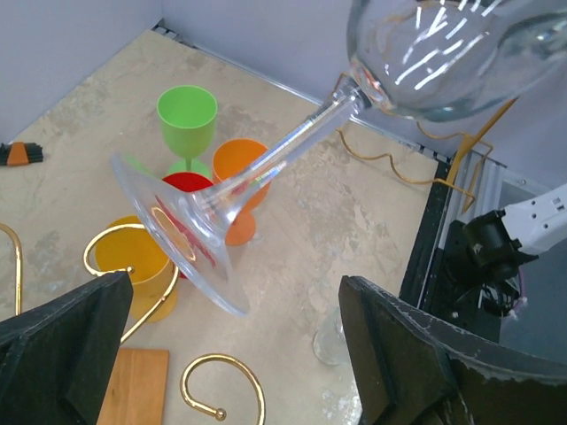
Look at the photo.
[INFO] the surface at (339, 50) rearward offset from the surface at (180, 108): 0.22 m
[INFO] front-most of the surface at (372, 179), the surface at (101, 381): The surface at (101, 381)
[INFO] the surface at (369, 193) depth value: 0.72 m
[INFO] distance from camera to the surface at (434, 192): 0.75 m
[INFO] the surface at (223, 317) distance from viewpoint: 0.54 m
